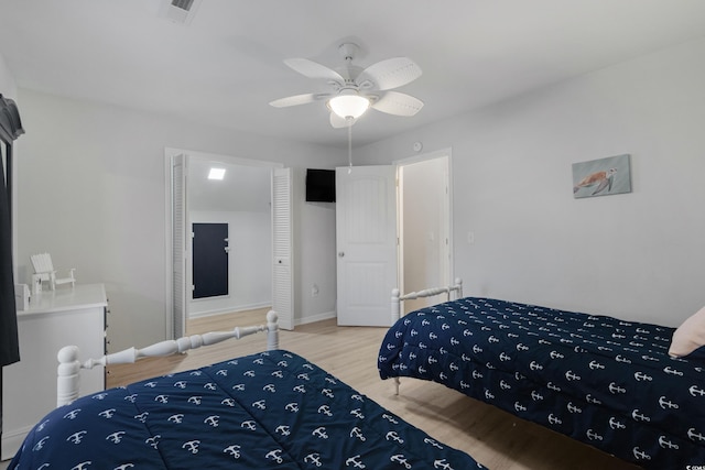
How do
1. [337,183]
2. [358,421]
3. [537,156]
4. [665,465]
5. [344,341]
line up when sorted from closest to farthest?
[358,421], [665,465], [537,156], [344,341], [337,183]

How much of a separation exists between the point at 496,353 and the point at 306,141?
3.64 meters

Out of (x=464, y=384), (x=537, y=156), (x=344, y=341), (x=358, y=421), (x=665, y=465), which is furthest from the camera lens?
(x=344, y=341)

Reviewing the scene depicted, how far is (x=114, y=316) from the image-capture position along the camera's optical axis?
10.6 feet

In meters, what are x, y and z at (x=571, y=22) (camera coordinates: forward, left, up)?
(2.00, -1.33, 1.29)

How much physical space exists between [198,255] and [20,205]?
7.75 ft

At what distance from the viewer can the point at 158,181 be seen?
3.49 m

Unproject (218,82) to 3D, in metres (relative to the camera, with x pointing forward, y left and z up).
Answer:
(2.72, 1.11, 1.27)

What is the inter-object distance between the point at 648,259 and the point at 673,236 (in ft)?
0.71

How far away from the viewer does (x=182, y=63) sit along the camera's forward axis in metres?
2.42

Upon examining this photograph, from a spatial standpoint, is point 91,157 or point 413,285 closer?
point 91,157

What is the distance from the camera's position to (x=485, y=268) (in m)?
3.38

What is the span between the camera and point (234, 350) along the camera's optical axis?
3.50 meters

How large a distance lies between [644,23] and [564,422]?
238 centimetres

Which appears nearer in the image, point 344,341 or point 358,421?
point 358,421

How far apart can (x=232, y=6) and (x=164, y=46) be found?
0.70 m

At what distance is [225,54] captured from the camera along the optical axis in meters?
2.31

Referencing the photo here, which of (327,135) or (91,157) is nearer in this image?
(91,157)

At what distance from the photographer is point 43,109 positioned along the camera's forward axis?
2.91m

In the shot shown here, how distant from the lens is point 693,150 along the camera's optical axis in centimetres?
224

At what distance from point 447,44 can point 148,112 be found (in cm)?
301

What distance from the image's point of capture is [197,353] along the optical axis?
3.50 meters

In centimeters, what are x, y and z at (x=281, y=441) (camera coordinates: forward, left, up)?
(99, 21, -62)
